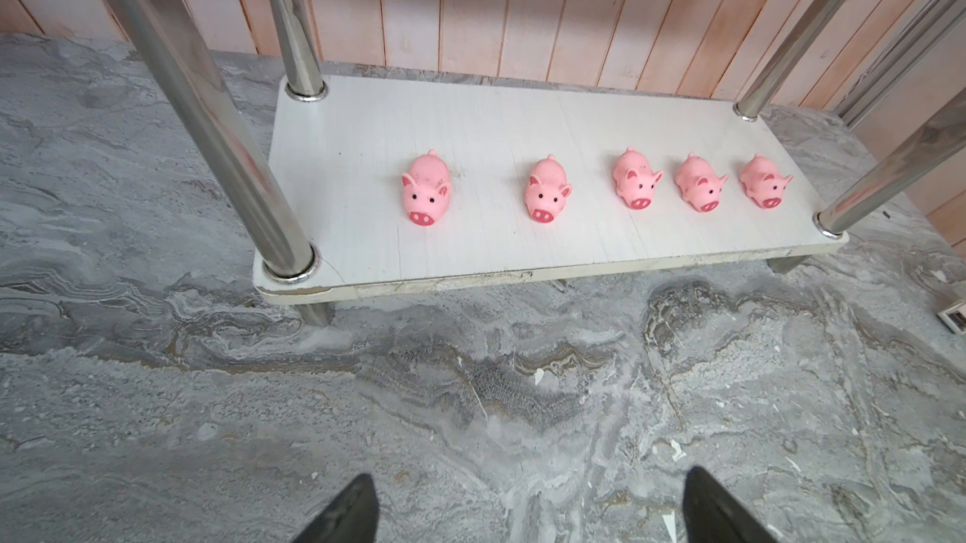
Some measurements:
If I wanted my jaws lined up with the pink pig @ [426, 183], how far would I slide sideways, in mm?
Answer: left: 69 mm
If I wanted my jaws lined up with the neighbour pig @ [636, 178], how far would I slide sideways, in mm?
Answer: right: 84 mm
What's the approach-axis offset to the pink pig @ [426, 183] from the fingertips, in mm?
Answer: 185 mm
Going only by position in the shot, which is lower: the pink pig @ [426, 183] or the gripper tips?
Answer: the gripper tips
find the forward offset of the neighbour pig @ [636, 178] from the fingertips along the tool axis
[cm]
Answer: 23.7 cm
